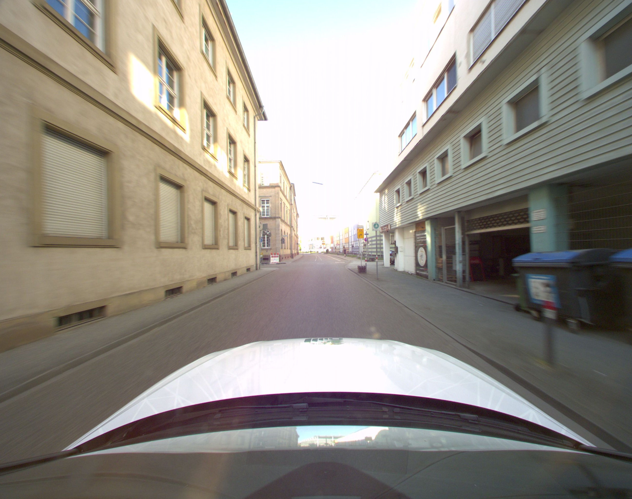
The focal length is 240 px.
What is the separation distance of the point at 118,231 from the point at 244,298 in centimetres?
427

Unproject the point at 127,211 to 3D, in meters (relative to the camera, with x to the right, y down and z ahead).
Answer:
(-4.86, -0.90, 5.96)

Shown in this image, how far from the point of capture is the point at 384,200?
18.8 metres

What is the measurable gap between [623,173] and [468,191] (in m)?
3.57

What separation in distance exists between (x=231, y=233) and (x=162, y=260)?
669cm

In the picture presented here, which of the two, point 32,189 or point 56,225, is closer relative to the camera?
point 32,189

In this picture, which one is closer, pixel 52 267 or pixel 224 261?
pixel 52 267

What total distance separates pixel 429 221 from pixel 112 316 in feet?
40.1

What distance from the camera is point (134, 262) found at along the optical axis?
6.17m

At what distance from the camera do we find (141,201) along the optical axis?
6.42 meters

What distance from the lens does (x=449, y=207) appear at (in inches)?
368

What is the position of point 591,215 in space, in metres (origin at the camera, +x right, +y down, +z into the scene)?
(13.77, -1.63, 12.00)

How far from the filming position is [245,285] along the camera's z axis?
11267mm

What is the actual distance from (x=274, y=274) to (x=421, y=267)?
32.0 feet

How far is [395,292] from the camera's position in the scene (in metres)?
8.75

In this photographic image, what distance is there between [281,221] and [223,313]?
27.5 meters

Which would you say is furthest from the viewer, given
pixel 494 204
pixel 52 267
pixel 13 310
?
pixel 494 204

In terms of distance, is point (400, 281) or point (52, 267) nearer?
point (52, 267)

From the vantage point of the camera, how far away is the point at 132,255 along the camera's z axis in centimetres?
608

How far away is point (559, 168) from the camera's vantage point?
5.01m

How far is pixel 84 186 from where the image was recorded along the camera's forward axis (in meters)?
5.09

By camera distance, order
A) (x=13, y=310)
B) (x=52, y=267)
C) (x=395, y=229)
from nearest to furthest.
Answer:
1. (x=13, y=310)
2. (x=52, y=267)
3. (x=395, y=229)

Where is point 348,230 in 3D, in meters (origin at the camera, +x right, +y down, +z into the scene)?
(7.57, -4.81, 63.79)
